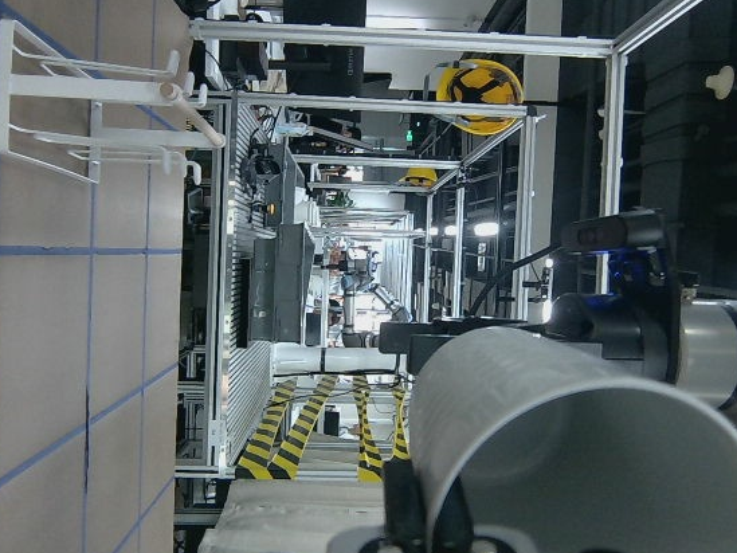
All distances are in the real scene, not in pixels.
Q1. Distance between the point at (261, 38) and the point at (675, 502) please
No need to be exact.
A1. roughly 131 centimetres

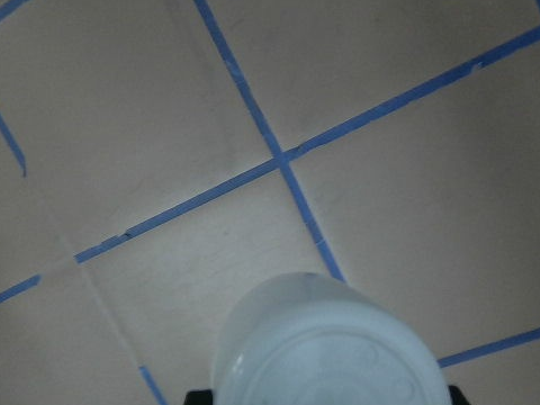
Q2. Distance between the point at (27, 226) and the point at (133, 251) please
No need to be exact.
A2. roughly 12 centimetres

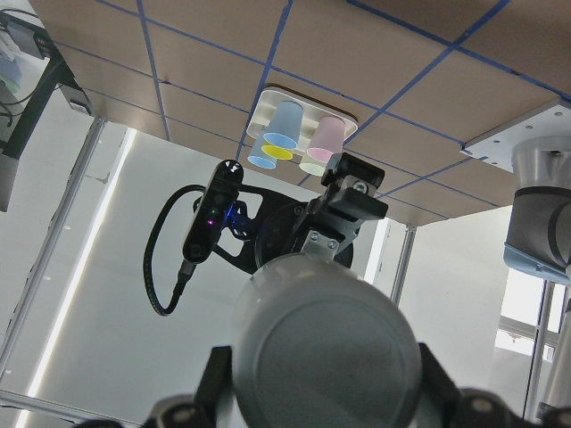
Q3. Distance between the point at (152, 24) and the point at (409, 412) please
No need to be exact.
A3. roughly 81 centimetres

